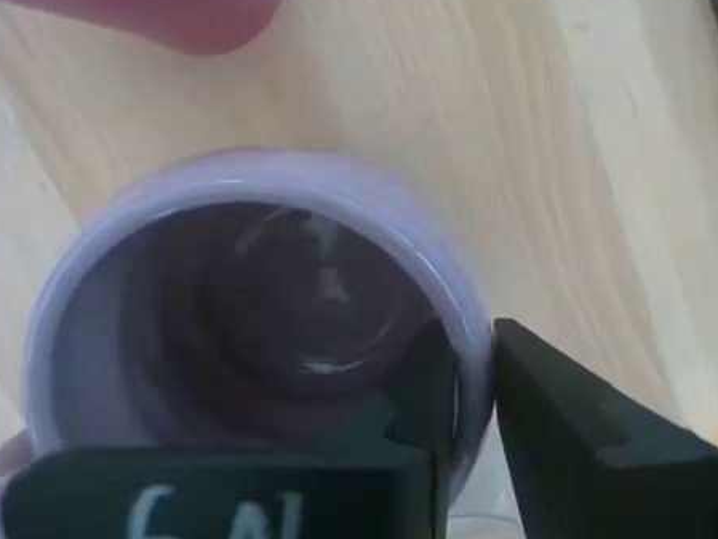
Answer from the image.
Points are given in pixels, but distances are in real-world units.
- Distance (the point at (3, 183), the point at (459, 170)): 21.1 centimeters
- camera-nearest of the point at (645, 269) and the point at (563, 253): the point at (563, 253)
- farther from camera (the point at (459, 170) vs the point at (211, 400)): the point at (459, 170)
- the point at (427, 149) depth value: 19.4 centimeters
- the point at (645, 269) / the point at (170, 200) distance: 22.8 centimeters
